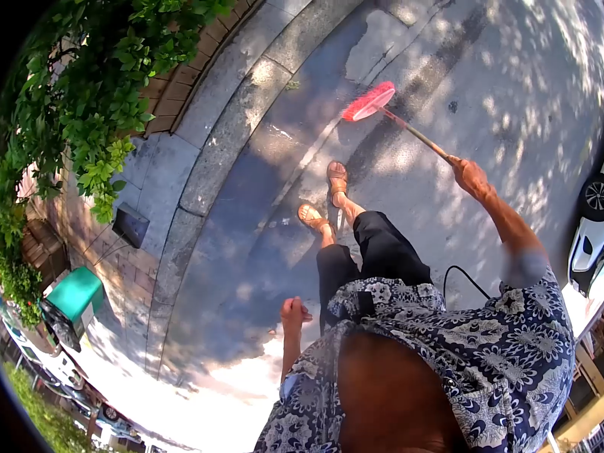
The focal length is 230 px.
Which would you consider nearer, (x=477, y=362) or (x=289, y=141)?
(x=477, y=362)

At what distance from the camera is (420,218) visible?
145.4 cm

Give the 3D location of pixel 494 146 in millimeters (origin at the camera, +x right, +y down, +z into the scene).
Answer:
(1379, -596, 1183)

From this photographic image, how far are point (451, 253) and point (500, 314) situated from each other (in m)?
1.599

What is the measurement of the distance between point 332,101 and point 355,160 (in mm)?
365

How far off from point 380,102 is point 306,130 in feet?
1.426

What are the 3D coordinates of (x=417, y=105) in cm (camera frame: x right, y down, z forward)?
(66.6, -72.4, 111.6)

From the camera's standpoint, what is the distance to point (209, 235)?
152.6cm

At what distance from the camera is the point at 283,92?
3.710 ft

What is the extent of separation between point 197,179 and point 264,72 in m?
0.715

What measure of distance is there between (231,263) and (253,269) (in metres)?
0.166

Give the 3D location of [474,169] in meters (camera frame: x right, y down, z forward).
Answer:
(0.429, -0.146, 0.453)

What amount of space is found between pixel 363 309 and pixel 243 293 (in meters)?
1.476

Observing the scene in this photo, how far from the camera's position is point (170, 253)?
150.7cm

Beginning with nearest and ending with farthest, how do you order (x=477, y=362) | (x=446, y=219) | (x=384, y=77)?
(x=477, y=362) < (x=384, y=77) < (x=446, y=219)

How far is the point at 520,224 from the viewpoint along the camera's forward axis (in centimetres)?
30.7

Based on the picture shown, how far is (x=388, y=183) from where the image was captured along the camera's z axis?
4.373 ft

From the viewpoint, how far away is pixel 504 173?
1.241 meters

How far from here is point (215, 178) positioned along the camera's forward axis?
1.296 meters

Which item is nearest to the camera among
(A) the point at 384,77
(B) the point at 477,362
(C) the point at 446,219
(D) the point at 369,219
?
(B) the point at 477,362

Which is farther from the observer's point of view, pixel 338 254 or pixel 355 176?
pixel 355 176

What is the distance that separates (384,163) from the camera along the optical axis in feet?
4.171

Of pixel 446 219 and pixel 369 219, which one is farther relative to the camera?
pixel 446 219
